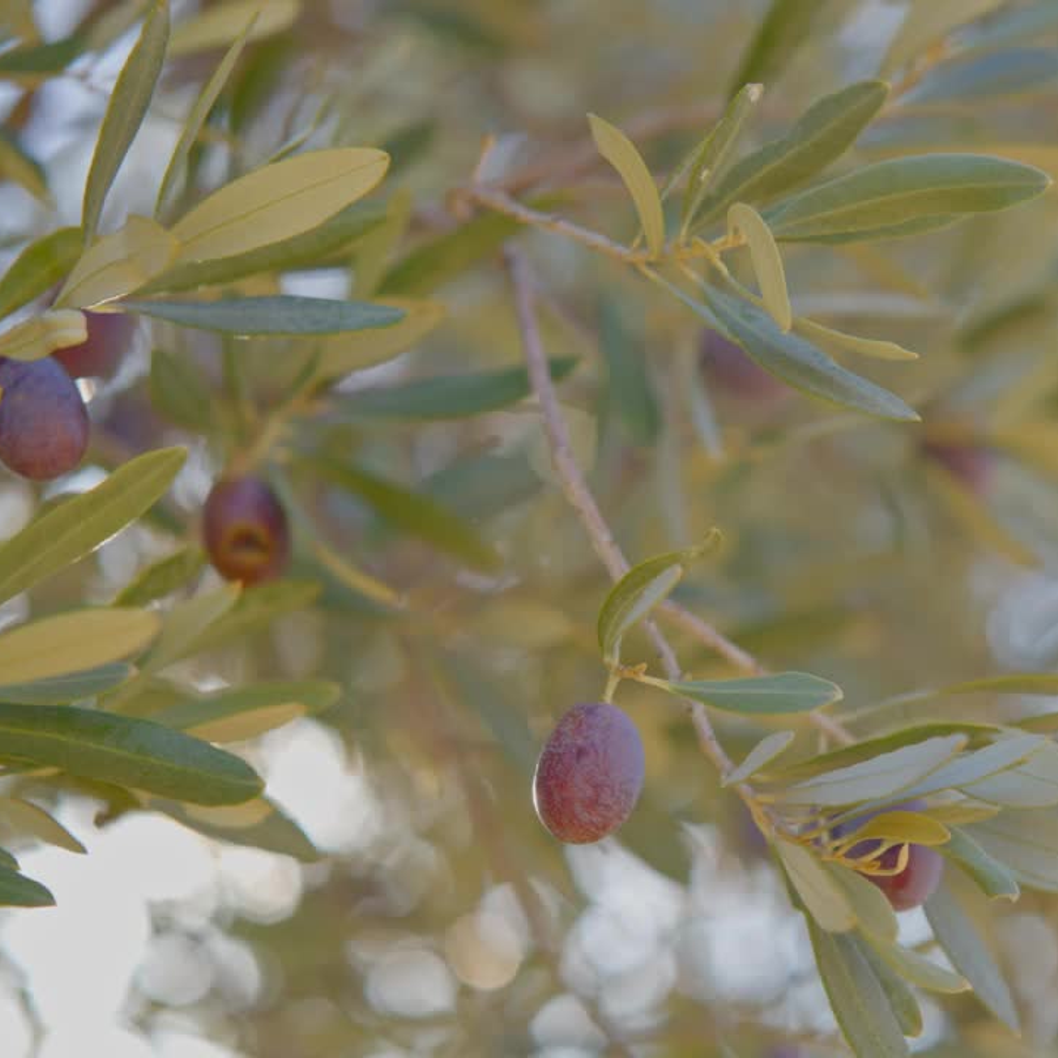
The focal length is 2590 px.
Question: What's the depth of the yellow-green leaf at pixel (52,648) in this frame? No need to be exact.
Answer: Its depth is about 36 cm.

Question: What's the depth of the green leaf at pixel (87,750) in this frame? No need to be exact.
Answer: Its depth is about 36 cm.

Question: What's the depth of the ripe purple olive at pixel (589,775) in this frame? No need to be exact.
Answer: Its depth is about 35 cm.

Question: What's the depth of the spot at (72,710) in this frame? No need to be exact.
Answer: Its depth is about 36 cm.

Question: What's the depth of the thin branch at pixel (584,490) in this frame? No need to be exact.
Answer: Its depth is about 37 cm.

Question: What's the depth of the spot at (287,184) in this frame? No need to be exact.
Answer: Its depth is about 36 cm.

